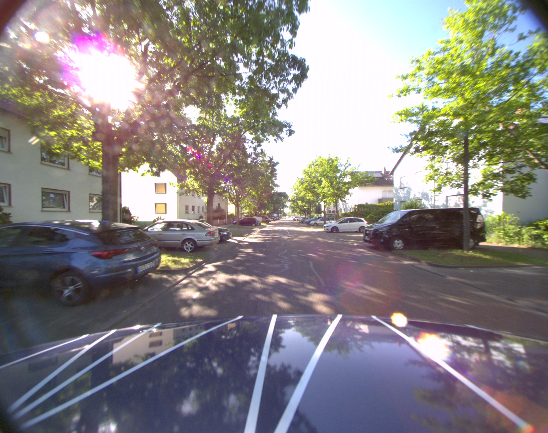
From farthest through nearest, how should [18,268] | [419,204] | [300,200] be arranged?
[300,200] → [419,204] → [18,268]

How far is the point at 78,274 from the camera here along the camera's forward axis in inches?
128

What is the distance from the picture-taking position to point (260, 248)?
33.1 feet

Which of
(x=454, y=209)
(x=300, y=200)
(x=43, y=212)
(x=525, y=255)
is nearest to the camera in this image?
(x=525, y=255)

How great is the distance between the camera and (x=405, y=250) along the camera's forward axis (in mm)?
9636

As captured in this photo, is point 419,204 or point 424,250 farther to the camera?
point 419,204

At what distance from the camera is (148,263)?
4.35 m

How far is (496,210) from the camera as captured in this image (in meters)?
12.3

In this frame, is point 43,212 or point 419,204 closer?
point 43,212

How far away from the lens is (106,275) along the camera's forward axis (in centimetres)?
340

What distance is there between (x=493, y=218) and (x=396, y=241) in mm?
9247

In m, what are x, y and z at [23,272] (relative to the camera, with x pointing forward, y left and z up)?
(3.20, 4.17, -0.90)

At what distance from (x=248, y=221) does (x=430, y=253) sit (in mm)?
23991

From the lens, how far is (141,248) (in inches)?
167

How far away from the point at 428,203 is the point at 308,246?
14655 mm

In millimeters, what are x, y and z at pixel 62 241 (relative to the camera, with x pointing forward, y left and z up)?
(3403, 3765, -413)

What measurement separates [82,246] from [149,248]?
126cm

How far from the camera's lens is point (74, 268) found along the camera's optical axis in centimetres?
326

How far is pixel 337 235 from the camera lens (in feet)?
57.3

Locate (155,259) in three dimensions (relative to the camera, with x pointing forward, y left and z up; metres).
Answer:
(4.68, 2.90, -0.99)

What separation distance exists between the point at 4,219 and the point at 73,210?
4.43 meters

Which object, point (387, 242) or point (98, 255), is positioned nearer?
point (98, 255)

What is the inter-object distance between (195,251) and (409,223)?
30.9 feet
